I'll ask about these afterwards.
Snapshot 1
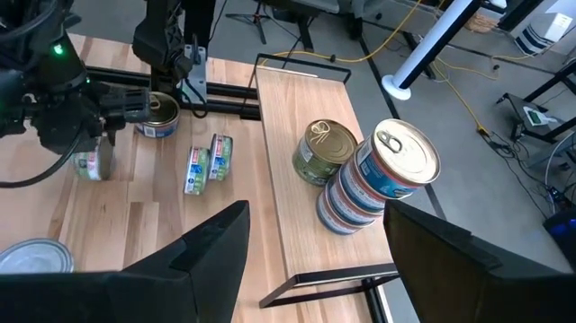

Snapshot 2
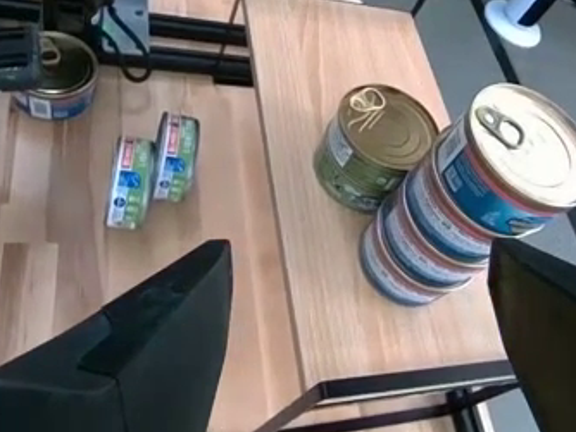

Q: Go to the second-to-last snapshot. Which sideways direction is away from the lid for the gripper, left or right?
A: Left
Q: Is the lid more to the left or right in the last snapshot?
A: Right
